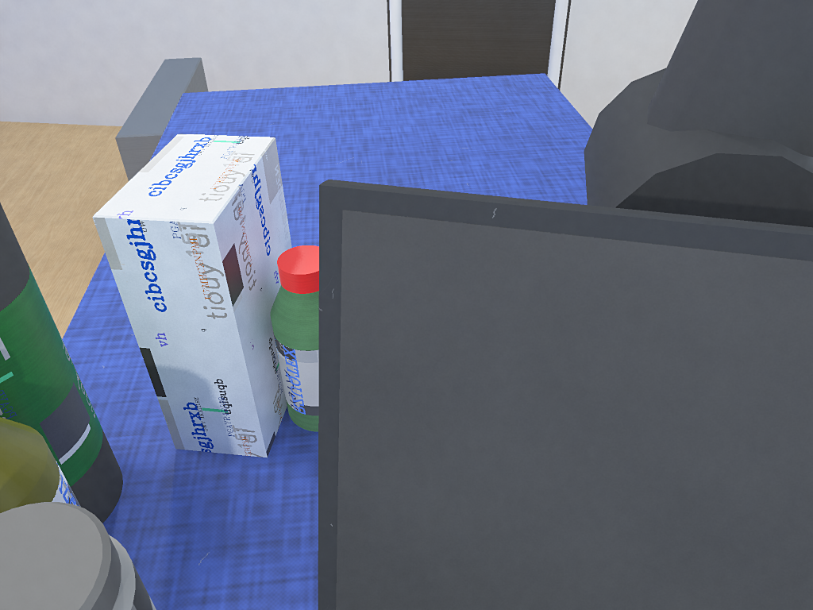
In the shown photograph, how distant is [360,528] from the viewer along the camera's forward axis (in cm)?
27.8

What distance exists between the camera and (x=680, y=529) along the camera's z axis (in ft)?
0.790

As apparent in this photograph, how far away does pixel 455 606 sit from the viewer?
0.917 ft

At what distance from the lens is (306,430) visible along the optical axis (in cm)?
41.6

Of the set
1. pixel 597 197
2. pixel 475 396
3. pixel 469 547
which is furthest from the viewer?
pixel 597 197

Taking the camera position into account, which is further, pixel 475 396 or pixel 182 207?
pixel 182 207

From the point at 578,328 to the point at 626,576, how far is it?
0.348 feet

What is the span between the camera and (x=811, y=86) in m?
0.237

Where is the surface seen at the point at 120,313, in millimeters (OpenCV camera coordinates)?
(-230, 7, 519)

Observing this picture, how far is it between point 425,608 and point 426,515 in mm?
50

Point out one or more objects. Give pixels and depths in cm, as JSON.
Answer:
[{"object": "box", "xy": [205, 286], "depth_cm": 32.1}]

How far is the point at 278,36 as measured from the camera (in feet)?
8.574

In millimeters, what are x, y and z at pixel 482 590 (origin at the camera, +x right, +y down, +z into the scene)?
(32, 121, 273)

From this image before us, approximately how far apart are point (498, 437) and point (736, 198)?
0.429 feet

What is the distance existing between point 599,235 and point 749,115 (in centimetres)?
9.3

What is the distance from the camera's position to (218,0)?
2.563 m

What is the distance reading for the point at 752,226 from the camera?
0.657 ft
